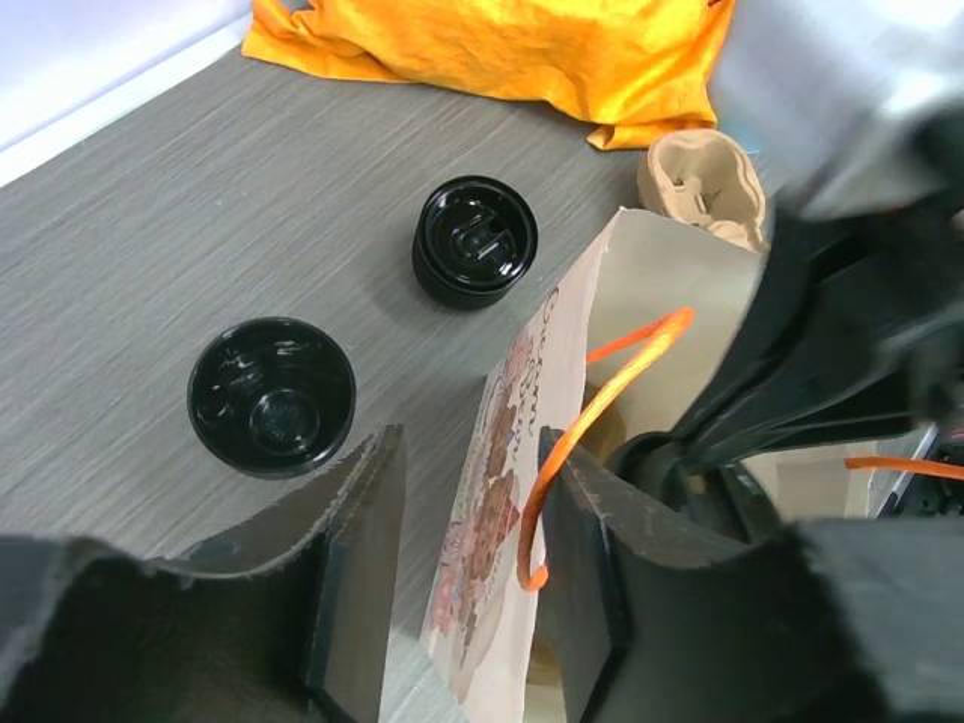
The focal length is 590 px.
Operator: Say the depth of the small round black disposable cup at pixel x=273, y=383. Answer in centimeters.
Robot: 39 centimeters
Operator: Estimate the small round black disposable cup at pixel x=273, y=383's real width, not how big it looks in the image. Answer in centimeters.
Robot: 9 centimeters
